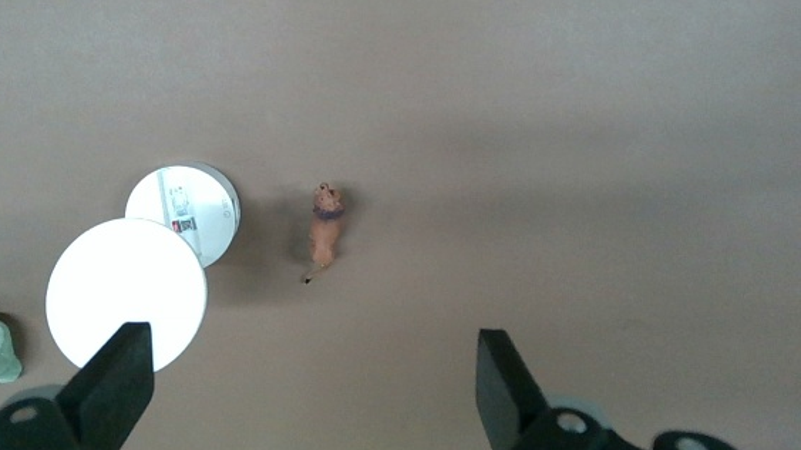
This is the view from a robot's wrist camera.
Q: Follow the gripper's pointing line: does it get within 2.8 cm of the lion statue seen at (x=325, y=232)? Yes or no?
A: No
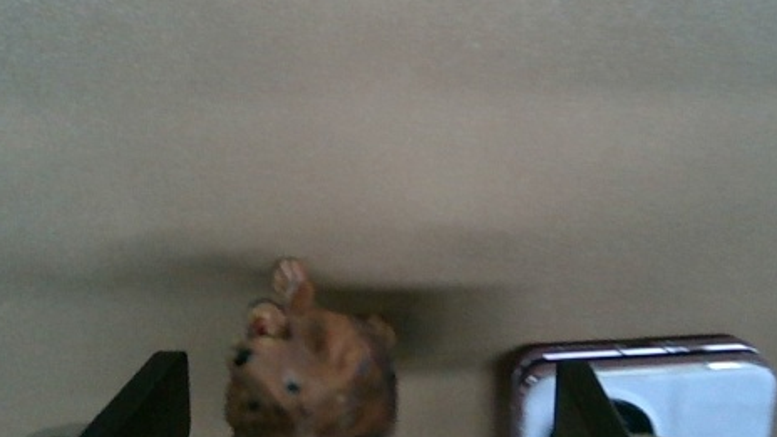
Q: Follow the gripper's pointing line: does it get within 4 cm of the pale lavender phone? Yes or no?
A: No
